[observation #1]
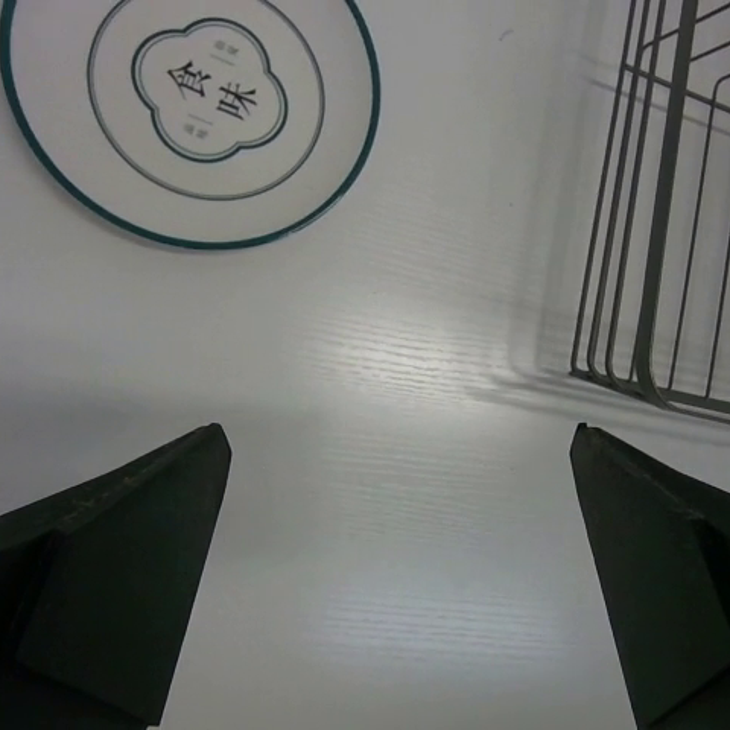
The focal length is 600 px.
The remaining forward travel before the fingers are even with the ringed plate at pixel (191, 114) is 217 mm.
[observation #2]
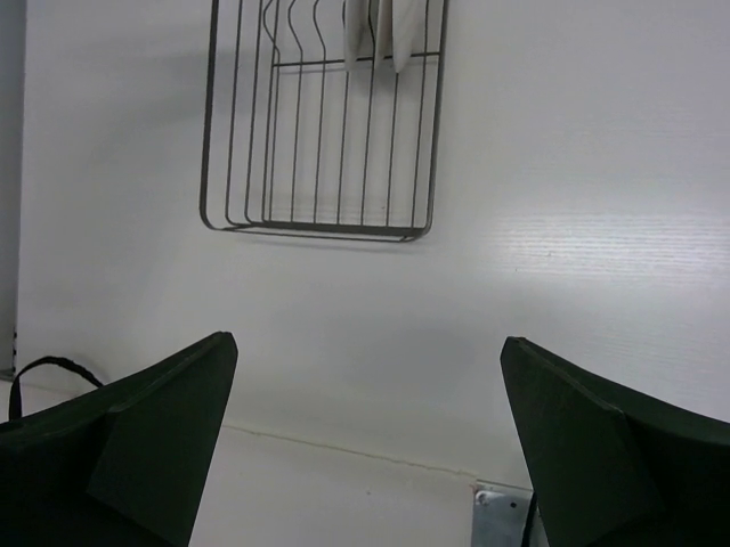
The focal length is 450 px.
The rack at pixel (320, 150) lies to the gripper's left.
